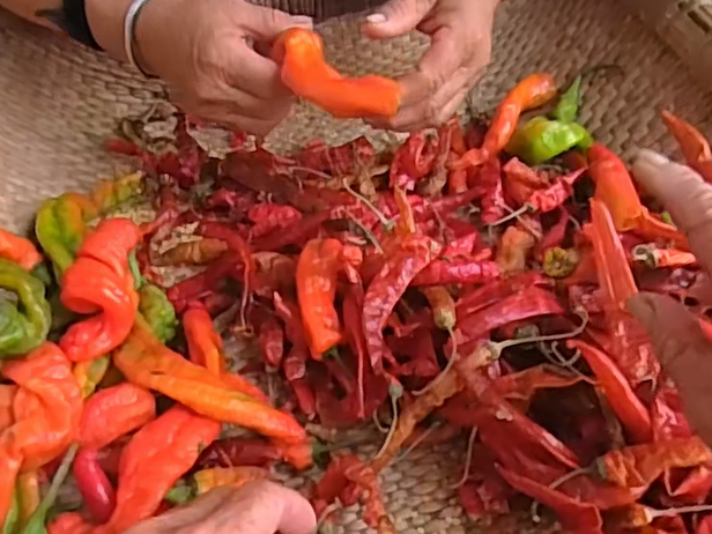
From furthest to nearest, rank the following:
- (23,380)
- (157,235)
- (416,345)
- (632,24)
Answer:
1. (632,24)
2. (157,235)
3. (416,345)
4. (23,380)

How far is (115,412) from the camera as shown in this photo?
376 millimetres

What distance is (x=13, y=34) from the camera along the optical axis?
1.800 ft

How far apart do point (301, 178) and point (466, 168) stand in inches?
5.05

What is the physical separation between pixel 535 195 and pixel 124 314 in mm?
282

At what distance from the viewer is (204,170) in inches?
22.54

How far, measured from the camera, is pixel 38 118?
54.7 centimetres

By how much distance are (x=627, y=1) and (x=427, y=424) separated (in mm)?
389

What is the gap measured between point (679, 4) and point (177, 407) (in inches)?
17.96

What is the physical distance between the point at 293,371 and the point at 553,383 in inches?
5.61

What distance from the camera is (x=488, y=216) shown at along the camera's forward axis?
50.3 cm

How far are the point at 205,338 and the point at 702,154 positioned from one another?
0.348 m

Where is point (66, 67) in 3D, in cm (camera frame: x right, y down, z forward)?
(-23.7, -16.3, 57.9)

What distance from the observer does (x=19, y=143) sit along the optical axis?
51.9 cm

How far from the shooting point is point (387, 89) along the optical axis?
15.00 inches

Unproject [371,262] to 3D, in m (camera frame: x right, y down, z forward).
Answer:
(0.009, -0.002, 0.415)

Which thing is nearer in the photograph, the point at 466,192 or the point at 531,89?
the point at 466,192

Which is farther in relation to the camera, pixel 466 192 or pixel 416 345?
pixel 466 192

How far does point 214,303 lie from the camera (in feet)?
1.531

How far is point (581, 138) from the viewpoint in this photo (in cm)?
52.2

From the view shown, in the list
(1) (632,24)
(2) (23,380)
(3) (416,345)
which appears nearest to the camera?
(2) (23,380)

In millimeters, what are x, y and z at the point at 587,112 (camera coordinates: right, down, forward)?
(188, -125, 574)
